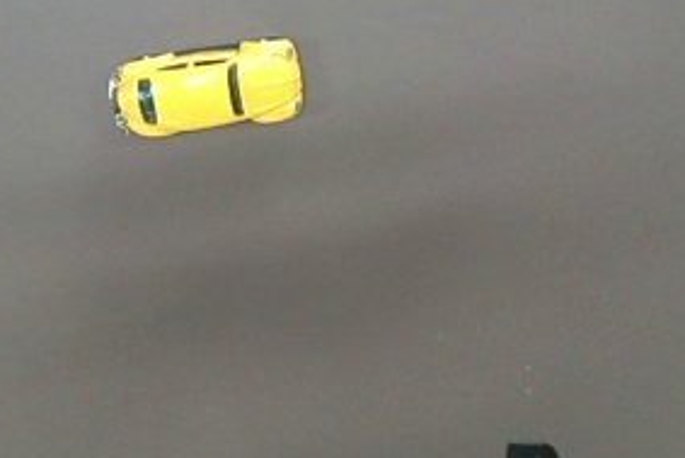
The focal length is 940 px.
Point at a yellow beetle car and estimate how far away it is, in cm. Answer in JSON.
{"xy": [177, 93], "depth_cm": 51.8}
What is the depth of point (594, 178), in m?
0.565
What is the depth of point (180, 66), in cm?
52.6
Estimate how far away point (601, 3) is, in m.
0.545
